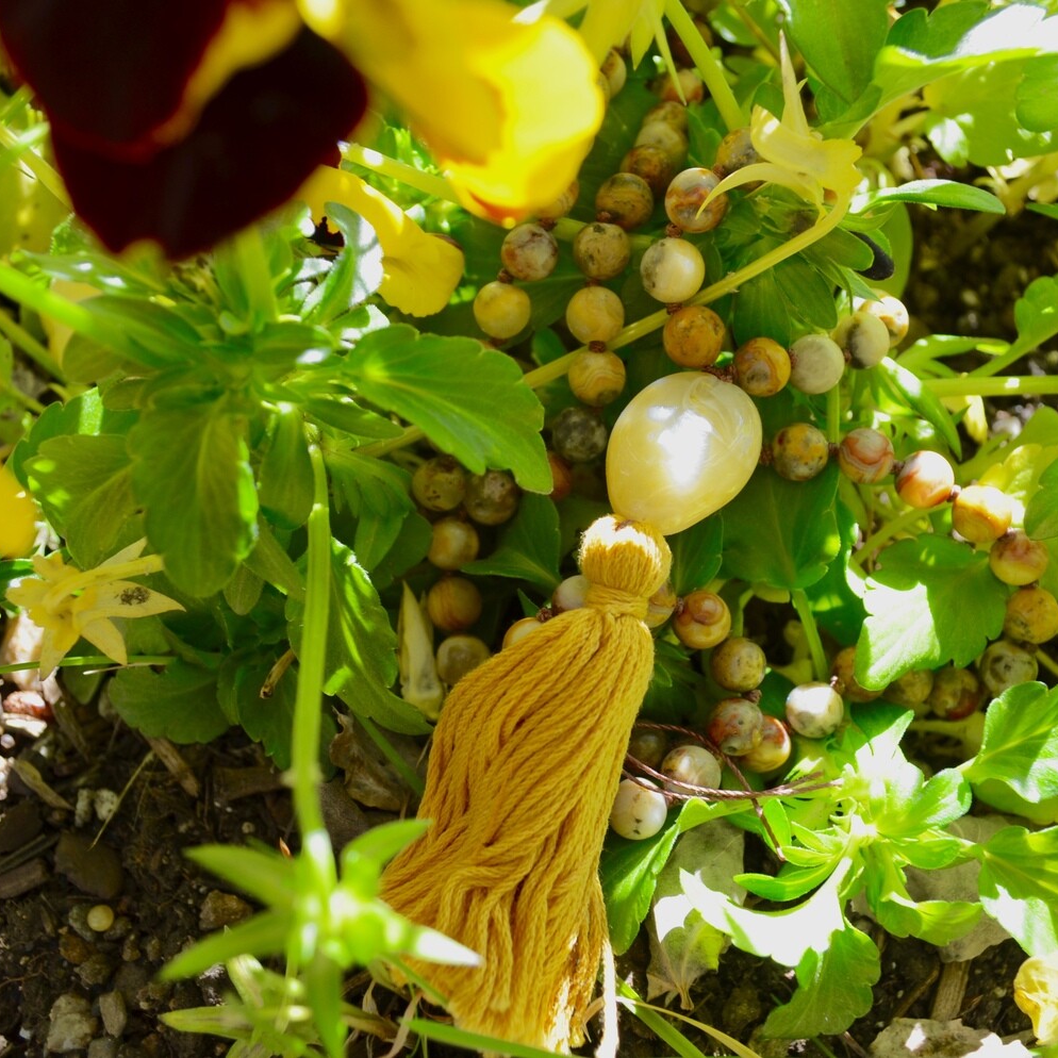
The segment joining the small pale yellow flower seen at column 795, row 150 and the dark maroon petal seen at column 222, row 155 has a length of 3.0 inches.
The distance from the camera to the small pale yellow flower seen at column 795, row 150 is 8.4 inches.
Along the camera's viewing axis, the dark maroon petal seen at column 222, row 155 is 6.6 inches out.
The green stalk seen at column 315, row 677 is at a depth of 7.1 inches.
